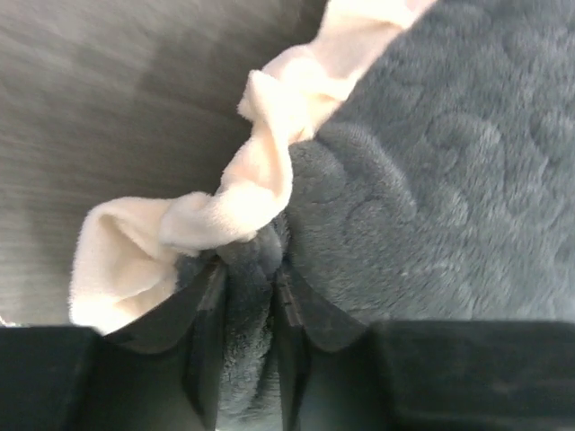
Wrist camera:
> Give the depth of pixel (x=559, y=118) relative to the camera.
about 0.172 m
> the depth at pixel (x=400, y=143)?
about 0.161 m
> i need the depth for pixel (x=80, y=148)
about 0.156 m
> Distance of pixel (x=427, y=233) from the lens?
about 0.153 m
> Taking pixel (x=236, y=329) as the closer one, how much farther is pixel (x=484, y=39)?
about 0.053 m
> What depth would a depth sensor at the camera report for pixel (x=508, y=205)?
about 0.164 m
